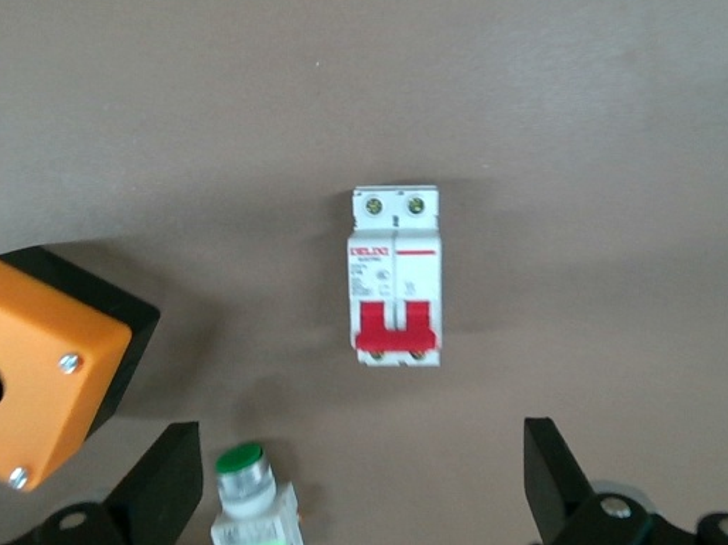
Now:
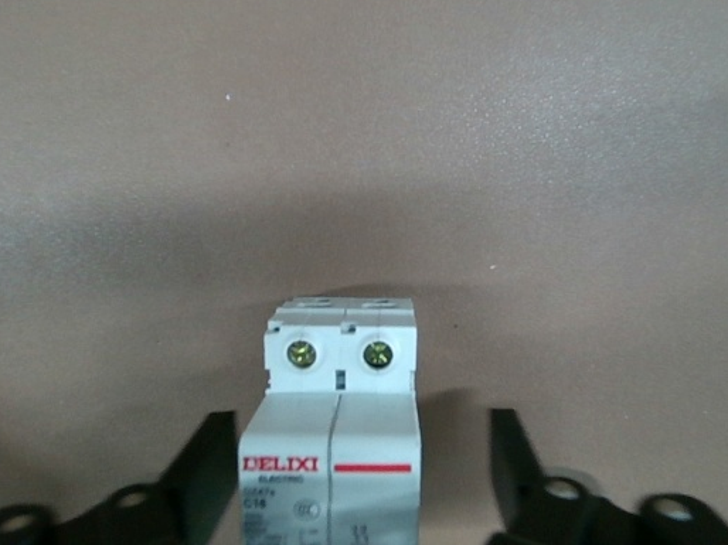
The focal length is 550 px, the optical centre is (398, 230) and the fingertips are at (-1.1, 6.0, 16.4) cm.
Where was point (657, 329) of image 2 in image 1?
[599, 201]
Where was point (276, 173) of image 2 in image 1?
[349, 111]
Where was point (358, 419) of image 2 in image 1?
[407, 234]
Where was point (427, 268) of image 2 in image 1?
[444, 167]
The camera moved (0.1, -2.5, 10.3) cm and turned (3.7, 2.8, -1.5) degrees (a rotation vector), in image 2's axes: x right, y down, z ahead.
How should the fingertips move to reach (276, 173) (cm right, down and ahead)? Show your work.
In image 1: (349, 111)
Lens distortion: small
Corrected for the turn = (349, 111) rotated by (-3.7, -2.8, 1.5) degrees = (325, 146)
Shift in x = 325 - 276 = 49 px
Pixels from centre = 325 - 398 = -73 px
Depth = (focal length * move right - pixels from centre * move ahead) / shift = (550 * 0.1 - (-73) * 10.3) / 49 = (55 - (-751.9)) / 49 = 806.9 / 49 = 16.5 cm
Right of the camera = (x - centre x) * depth / focal length = (276 - 398) * 16.5 / 550 = -3.7 cm
Down from the camera = (y - centre y) * depth / focal length = (173 - 230) * 16.5 / 550 = -1.7 cm
From the fingertips = (right, down, depth) - fingertips = (-3.7, -1.7, 16.5) - (-1.1, 6.0, 16.4) = (-2.6, -7.7, 0.1) cm
Would the fingertips close on that exact spot? no
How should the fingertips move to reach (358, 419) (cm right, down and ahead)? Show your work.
In image 1: (407, 234)
Lens distortion: small
Corrected for the turn = (407, 234) rotated by (-3.7, -2.8, 1.5) degrees = (380, 269)
Shift in y = 269 - 419 = -150 px
Pixels from centre = 269 - 230 = 39 px
Depth = (focal length * move down - pixels from centre * move ahead) / shift = (550 * (-2.5) - 39 * 10.3) / (-150) = (-1375 - 401.7) / (-150) = -1776.7 / (-150) = 11.8 cm
Right of the camera = (x - centre x) * depth / focal length = (358 - 398) * 11.8 / 550 = -0.9 cm
Down from the camera = (y - centre y) * depth / focal length = (419 - 230) * 11.8 / 550 = 4.1 cm
From the fingertips = (right, down, depth) - fingertips = (-0.9, 4.1, 11.8) - (-1.1, 6.0, 16.4) = (0.2, -1.9, -4.6) cm
Would the fingertips close on that exact spot? no
